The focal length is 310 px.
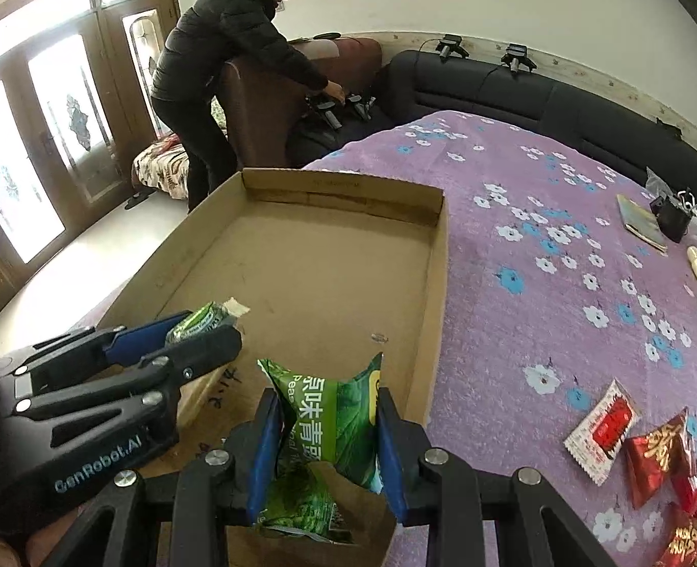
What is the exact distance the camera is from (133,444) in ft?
0.212

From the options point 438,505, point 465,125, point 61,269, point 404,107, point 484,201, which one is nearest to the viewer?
point 438,505

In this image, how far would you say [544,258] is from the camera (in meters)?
0.245

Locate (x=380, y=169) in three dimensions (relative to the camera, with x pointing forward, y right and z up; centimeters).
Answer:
(36.0, 4.0, 13.7)

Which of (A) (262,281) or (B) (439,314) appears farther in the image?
(A) (262,281)

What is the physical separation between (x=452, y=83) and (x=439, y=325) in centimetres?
145.9

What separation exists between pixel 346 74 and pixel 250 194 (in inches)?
54.64

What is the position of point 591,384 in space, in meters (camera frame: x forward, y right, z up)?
(0.159, 0.169, -0.063)

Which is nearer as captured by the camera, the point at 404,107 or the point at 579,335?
the point at 579,335

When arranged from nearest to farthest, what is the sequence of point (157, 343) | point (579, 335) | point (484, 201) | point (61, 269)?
point (157, 343)
point (579, 335)
point (484, 201)
point (61, 269)

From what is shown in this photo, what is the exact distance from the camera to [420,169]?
36.0cm

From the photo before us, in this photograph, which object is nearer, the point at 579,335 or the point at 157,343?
the point at 157,343

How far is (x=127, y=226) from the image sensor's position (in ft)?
6.196

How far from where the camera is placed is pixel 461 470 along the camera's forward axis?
6.5 centimetres

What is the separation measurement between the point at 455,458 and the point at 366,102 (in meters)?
1.640

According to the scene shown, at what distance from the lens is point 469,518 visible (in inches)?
1.92

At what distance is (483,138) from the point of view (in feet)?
1.496

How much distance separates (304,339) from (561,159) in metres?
0.532

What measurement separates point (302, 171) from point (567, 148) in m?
0.536

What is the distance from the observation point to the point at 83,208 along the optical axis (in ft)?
6.371

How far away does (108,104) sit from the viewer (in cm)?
176.1

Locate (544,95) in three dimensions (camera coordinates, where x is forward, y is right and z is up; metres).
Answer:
(0.961, 0.837, 0.819)

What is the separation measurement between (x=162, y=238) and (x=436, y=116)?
1.762 meters
